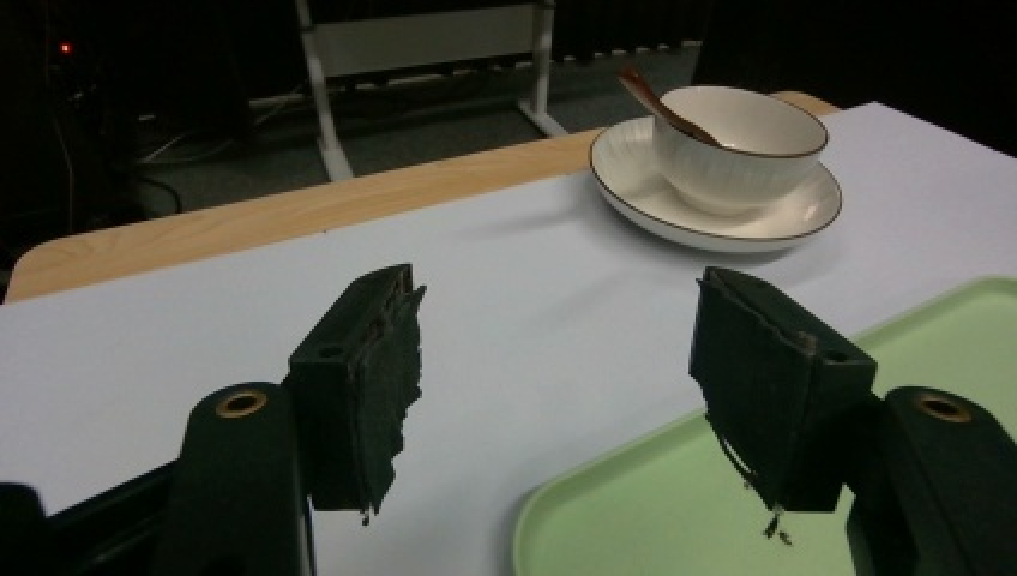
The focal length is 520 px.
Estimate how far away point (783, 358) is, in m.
0.077
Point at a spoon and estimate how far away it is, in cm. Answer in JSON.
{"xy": [629, 78], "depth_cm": 27.5}
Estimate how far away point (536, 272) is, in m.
0.342
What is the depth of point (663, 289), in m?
0.334
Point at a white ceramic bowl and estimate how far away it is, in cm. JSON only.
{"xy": [732, 176], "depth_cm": 33.3}
